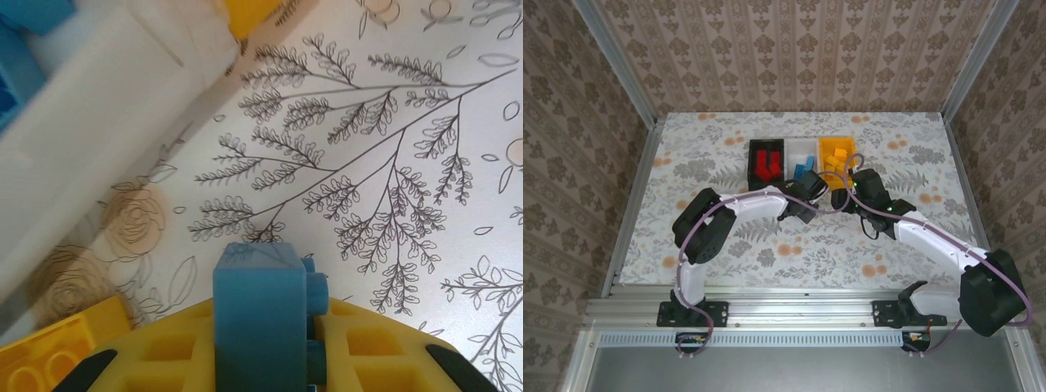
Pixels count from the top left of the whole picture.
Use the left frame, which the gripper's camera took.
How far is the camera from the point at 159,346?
0.233ft

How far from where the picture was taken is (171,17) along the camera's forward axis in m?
0.077

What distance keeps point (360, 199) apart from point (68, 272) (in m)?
0.118

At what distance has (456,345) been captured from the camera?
10.4 cm

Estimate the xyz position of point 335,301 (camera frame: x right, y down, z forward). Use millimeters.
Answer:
(19, 29, 87)

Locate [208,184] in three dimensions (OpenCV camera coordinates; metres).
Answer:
(-0.021, -0.005, 0.119)

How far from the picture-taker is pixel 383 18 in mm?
109

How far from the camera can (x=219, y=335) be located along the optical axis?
0.221 ft

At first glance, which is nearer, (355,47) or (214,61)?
(214,61)

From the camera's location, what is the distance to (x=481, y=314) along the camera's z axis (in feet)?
0.338

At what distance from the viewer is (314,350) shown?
0.071 m

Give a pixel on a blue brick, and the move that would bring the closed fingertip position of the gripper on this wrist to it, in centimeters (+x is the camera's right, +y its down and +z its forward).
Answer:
[260, 313], offset (-0.3, -1.0, -2.7)

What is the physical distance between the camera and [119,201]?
0.125m

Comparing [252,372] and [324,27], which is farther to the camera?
[324,27]

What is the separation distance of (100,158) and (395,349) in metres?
0.089

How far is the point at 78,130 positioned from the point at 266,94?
0.205ft

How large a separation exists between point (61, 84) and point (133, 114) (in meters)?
0.018

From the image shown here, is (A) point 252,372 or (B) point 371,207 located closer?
(A) point 252,372
